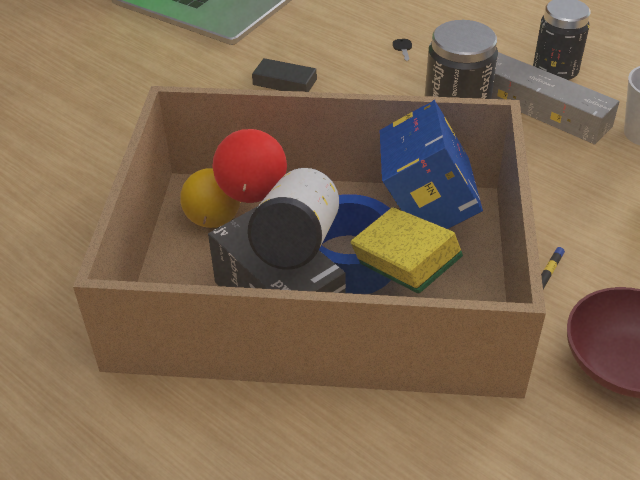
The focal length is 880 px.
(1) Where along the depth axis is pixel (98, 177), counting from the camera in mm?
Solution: ~1044 mm
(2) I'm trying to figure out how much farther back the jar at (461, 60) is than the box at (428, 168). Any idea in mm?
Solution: ~199 mm
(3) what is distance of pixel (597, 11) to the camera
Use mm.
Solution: ~1297 mm
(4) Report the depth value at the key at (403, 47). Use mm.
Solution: ~1230 mm
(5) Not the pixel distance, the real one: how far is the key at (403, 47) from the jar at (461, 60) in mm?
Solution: ~210 mm
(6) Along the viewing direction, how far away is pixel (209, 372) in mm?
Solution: ~825 mm
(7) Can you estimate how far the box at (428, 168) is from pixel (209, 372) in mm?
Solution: ~282 mm
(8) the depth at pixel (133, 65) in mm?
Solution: ~1213 mm
